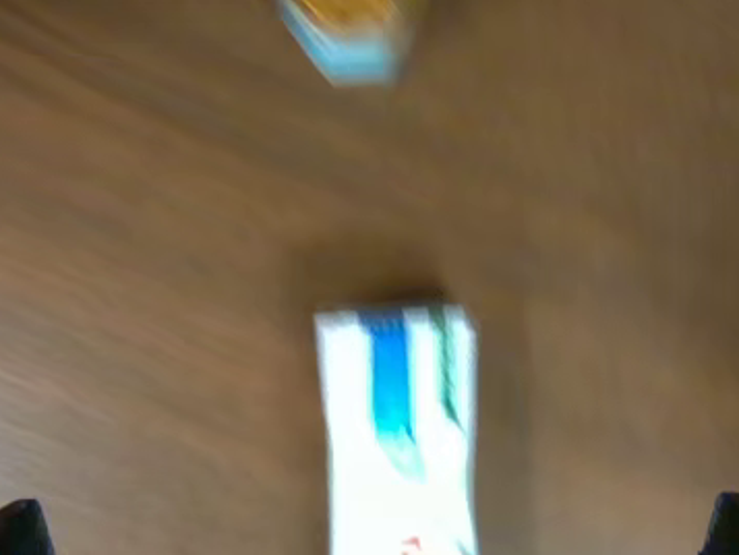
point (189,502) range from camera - 10 inches
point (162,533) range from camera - 10 inches
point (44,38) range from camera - 10 inches
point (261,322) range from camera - 10 inches
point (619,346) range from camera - 10 inches
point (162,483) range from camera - 10 inches
